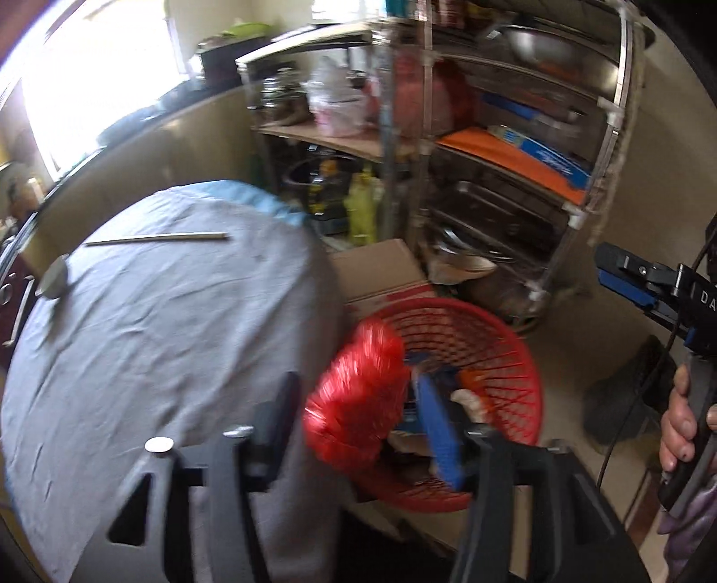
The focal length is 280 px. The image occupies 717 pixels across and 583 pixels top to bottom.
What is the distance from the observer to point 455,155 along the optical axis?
0.424 m

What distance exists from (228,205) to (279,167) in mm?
768

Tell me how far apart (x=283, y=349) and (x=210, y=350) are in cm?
8.2

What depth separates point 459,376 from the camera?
32.6cm

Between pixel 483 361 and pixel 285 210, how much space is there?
0.345 metres

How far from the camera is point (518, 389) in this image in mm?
282

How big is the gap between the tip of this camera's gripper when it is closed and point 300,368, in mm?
109

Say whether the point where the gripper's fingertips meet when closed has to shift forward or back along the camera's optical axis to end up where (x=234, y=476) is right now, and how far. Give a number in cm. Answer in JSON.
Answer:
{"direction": "back", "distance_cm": 7.6}

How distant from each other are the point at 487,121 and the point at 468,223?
30.3 centimetres

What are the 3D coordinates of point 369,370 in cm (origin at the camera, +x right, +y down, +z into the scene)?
(0.5, 2.6, 11.5)

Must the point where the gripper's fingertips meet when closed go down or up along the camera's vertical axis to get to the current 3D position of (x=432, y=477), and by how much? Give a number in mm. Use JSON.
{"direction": "down", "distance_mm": 152}

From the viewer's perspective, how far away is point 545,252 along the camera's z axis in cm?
47.9

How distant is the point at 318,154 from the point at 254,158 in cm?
74.3

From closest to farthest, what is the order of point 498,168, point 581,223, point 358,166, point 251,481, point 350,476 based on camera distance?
point 251,481 < point 350,476 < point 581,223 < point 498,168 < point 358,166

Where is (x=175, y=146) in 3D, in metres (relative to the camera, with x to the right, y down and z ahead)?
(-0.963, -0.852, 1.030)

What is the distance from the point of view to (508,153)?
39.9 centimetres

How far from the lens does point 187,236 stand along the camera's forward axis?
1.194 ft

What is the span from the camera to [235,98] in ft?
3.469

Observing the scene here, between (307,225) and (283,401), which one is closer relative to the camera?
(283,401)

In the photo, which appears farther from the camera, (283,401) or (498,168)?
(498,168)

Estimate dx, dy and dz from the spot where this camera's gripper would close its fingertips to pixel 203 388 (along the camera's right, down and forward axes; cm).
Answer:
(-14.4, 4.0, 8.9)

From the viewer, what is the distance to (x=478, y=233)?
0.501 m

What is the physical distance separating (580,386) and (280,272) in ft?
3.071

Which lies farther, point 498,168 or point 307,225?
point 498,168

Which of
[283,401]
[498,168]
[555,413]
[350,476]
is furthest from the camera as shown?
[555,413]

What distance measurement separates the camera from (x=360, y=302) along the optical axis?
49.9cm

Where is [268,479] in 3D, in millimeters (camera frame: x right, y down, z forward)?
(-25, 47, 62)
